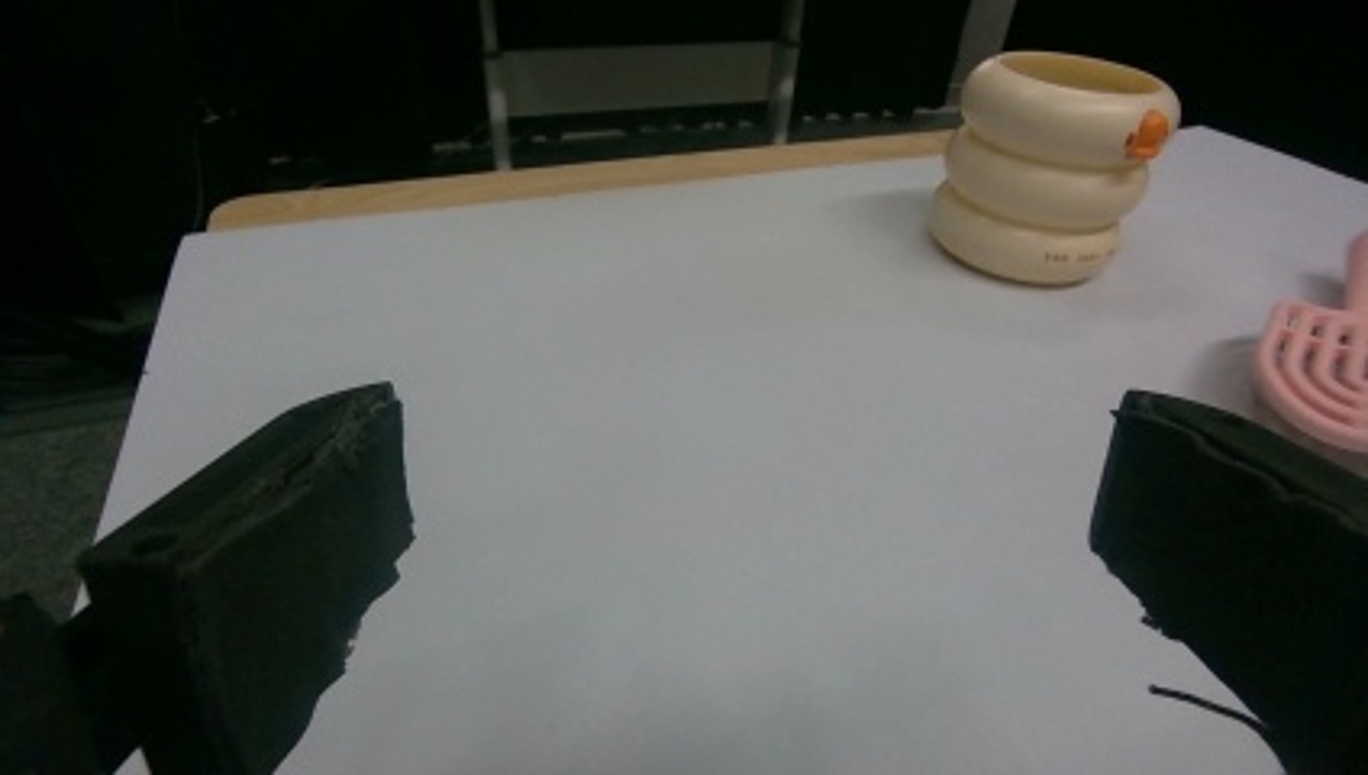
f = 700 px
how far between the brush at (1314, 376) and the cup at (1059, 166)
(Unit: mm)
140mm.
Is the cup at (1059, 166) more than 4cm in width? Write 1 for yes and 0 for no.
1
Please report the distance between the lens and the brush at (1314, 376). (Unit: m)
0.293m.
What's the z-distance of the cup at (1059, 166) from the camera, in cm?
33.8cm.
